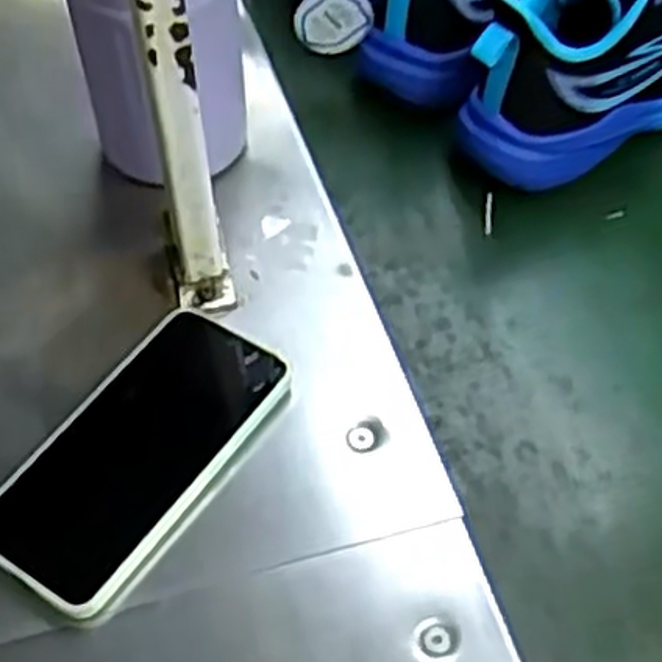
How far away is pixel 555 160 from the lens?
0.61 meters

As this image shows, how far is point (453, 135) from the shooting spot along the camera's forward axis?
2.139ft

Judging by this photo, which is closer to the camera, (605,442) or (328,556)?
(328,556)

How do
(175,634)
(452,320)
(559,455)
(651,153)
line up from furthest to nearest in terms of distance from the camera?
(651,153) > (452,320) > (559,455) > (175,634)

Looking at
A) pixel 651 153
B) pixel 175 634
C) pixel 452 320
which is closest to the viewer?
pixel 175 634

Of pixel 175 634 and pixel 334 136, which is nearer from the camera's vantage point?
pixel 175 634

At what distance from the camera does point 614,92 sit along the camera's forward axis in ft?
1.97

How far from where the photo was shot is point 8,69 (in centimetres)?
67.7

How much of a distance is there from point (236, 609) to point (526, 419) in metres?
0.18

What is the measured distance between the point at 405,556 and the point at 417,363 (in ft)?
0.42

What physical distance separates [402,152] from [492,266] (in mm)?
113

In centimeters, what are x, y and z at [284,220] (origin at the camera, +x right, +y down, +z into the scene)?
(-2.7, -6.3, 58.4)

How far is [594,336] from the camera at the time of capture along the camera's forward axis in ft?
1.82

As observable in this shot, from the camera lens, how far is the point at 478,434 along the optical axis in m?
0.51

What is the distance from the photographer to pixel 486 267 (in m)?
0.59

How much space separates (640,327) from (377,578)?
0.23 metres

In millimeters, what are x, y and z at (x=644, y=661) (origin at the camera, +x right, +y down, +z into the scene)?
(140, 148, 436)

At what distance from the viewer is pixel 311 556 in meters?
0.45

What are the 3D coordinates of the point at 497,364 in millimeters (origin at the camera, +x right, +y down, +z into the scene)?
(90, 18, 541)

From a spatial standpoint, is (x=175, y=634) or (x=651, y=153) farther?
(x=651, y=153)

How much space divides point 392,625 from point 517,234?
274 mm

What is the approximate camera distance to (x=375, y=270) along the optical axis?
22.99 inches

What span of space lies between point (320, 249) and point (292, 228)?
0.02 meters
